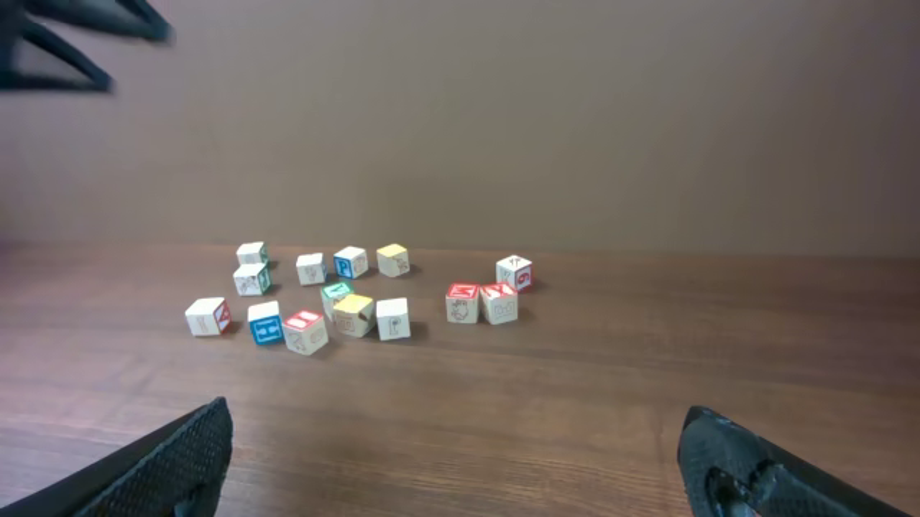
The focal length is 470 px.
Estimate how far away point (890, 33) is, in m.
0.459
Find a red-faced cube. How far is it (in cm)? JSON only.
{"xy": [305, 325], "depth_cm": 44.0}
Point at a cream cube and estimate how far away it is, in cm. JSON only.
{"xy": [209, 310], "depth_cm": 48.0}
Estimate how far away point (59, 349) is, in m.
0.486
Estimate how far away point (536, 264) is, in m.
0.588
